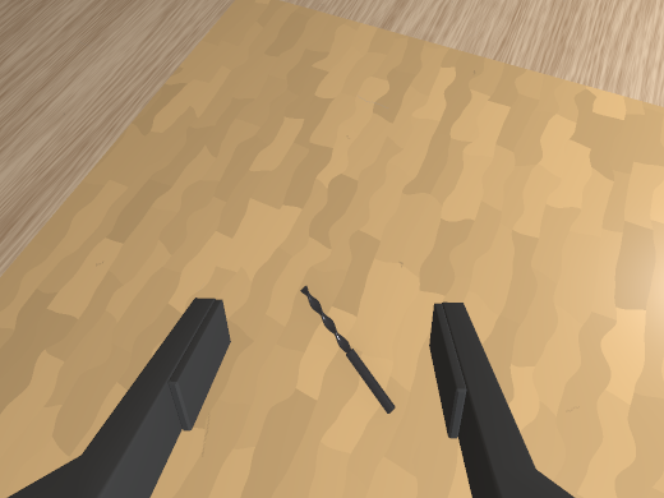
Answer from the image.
Input: Relative to my fingertips, how far to the side is the drill bit @ x=351, y=355? (Unit: inches) Leave out the unit. Positive means left.
Output: -0.2
Input: What lateral offset separates the point at x=623, y=404 from the gripper's fingertips? (Unit: inches) Leave out the unit. Positive means left.
Output: -4.9
Input: Need depth of the drill bit @ x=351, y=355 from the camera. (Unit: inches) Leave out the unit.
Output: 6.4
